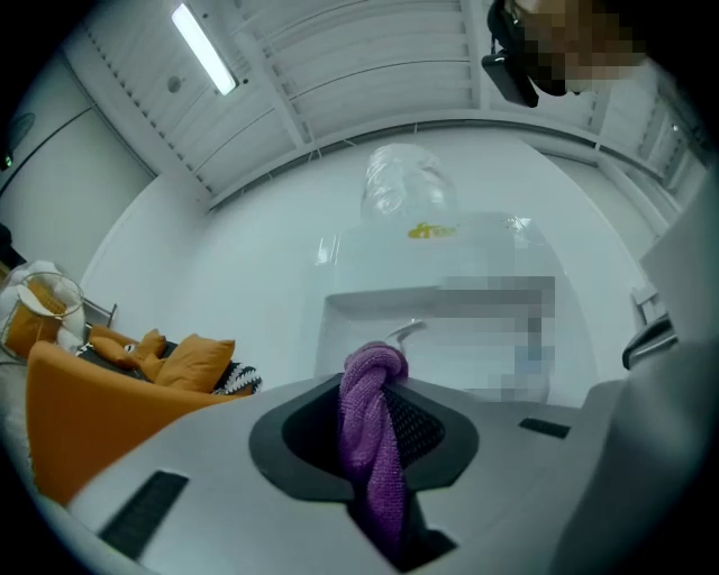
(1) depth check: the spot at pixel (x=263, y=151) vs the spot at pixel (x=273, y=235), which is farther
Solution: the spot at pixel (x=263, y=151)
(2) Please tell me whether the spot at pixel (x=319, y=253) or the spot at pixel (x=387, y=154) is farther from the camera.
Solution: the spot at pixel (x=387, y=154)
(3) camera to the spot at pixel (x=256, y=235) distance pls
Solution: around 117.3 cm
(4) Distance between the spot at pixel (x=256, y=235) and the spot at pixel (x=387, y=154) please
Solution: around 118.0 cm
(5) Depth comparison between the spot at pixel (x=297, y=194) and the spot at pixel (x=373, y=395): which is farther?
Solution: the spot at pixel (x=297, y=194)
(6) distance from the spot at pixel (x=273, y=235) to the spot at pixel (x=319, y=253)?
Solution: around 108.6 cm
